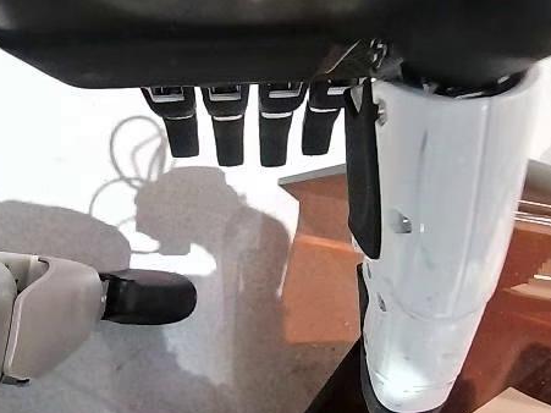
Input: What's the z-distance of pixel (550,130) from the camera? Give it in mm. Just the number.
Output: 752
Input: What depth would a depth sensor at the camera report for pixel (194,397)? Give it in mm. Just the number.
Output: 466
Input: How much distance separates the camera from pixel (207,152)? Give it in mm. Just the number.
Output: 532
Input: Quick check: how far is pixel (282,409) from pixel (159,164)? Give it in mm. Just the number.
Output: 348
